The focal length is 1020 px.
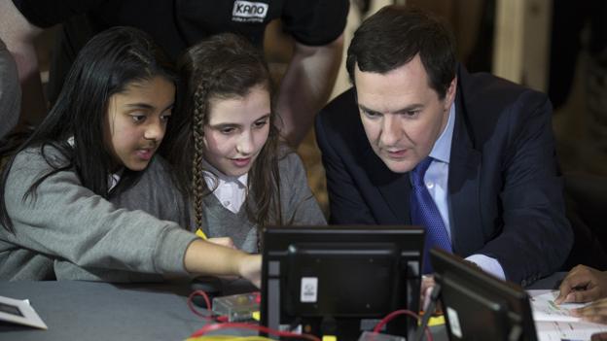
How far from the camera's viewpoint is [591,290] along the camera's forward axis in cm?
215

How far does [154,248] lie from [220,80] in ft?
1.94

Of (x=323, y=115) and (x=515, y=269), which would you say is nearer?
(x=515, y=269)

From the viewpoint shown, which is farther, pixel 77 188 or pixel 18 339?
pixel 77 188

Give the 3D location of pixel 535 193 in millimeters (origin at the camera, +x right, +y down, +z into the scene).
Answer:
(579, 58, 2535)

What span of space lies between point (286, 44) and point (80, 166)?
99.4 inches

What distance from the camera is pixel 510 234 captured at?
2432mm

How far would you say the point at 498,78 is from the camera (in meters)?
2.80

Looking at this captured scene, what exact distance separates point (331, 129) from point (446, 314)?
3.51 ft

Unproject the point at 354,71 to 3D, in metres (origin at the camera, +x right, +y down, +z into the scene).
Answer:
(0.13, -0.25, 2.55)

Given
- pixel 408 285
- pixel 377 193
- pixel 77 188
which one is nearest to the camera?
pixel 408 285

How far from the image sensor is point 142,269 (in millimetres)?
2111

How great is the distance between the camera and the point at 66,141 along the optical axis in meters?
2.39

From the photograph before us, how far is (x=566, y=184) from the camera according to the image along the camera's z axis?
298cm

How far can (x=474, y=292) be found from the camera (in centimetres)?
162

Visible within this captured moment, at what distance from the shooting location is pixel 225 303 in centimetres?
199

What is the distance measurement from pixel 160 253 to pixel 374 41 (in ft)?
2.58

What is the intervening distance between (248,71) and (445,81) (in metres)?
0.49

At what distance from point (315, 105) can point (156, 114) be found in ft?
3.12

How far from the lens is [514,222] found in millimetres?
2488

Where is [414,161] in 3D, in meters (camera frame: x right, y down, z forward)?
(0.28, -0.02, 2.55)

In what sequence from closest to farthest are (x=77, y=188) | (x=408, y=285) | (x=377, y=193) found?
(x=408, y=285), (x=77, y=188), (x=377, y=193)

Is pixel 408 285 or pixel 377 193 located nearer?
pixel 408 285
